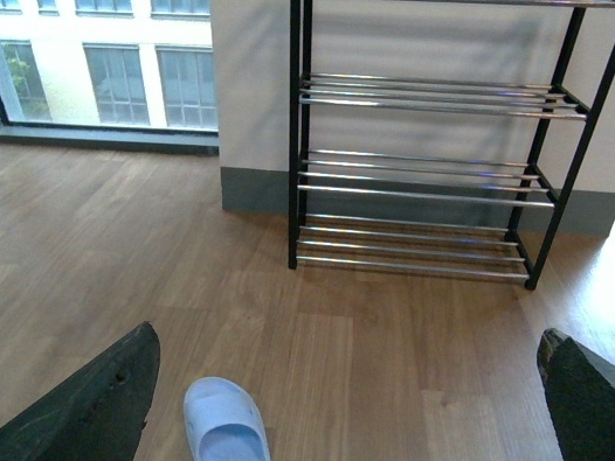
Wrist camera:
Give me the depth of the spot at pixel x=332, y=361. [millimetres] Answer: Maybe 741 millimetres.
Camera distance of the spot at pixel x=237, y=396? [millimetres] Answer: Close to 651 millimetres.
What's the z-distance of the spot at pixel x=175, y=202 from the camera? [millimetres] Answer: Looks like 1191 millimetres.
